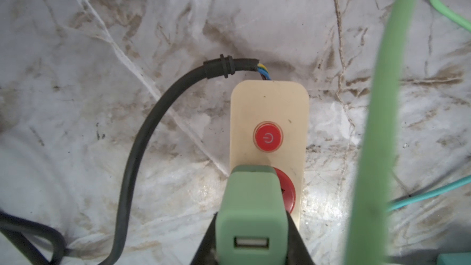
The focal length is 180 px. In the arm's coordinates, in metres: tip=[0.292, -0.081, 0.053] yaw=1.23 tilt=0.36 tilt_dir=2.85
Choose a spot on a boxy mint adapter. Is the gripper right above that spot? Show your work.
Boxy mint adapter: at (253, 202)
Going straight down, the gripper lands at: (252, 220)
Error right in the image ≈ 0.001 m
Error up in the image ≈ 0.022 m
Image right, in the arm's axes = (cos(yaw), sin(yaw)) = (cos(1.23), sin(1.23)) = (0.334, 0.942)
Image up, in the arm's axes = (-sin(yaw), cos(yaw)) = (-0.942, 0.334)
Move = error right * image right + error up * image up = 0.001 * (0.334, 0.942) + 0.022 * (-0.942, 0.334) = (-0.020, 0.008) m
Goal = tip + move = (0.292, -0.081) + (-0.020, 0.008) = (0.272, -0.073) m
Length of the move = sqrt((-0.020)^2 + 0.008^2) = 0.022 m
Lined up (within 0.02 m)? 0.022 >= 0.02, so no
